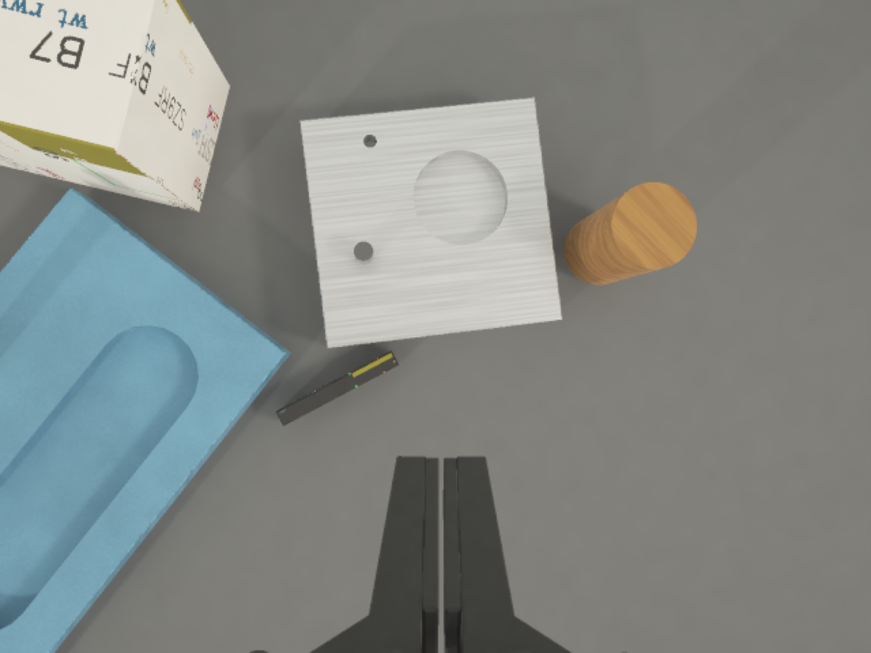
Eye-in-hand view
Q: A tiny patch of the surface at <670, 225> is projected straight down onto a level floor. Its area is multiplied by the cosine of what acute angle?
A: approx. 0°
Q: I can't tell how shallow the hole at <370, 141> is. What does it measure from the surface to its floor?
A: approx. 0.4 inches
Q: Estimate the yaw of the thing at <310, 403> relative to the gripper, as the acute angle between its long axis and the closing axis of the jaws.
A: approx. 28°
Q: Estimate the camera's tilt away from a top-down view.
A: approx. 4°
